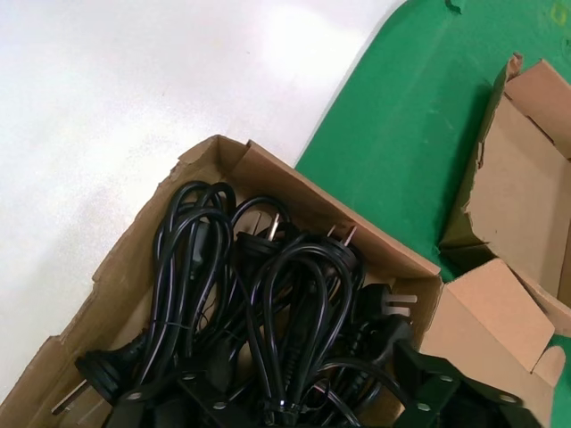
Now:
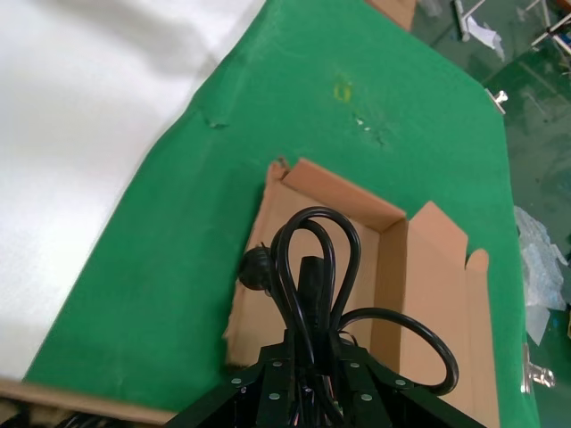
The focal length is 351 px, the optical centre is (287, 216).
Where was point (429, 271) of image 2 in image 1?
out of view
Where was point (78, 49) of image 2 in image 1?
out of view
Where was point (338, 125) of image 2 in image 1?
[551, 48]
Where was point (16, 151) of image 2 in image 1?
out of view
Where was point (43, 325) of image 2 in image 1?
[293, 154]
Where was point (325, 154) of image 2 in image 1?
hidden
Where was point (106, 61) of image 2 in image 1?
out of view
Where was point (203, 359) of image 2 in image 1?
[422, 234]
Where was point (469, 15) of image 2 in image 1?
out of view
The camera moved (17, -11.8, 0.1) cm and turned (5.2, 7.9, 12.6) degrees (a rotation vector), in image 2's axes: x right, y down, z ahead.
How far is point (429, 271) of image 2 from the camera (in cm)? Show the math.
In image 1: out of view, so can't triangulate
Estimated depth ≈ 49.4 cm
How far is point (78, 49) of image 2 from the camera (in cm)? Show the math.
In image 1: out of view, so can't triangulate
Estimated depth ≈ 41.9 cm
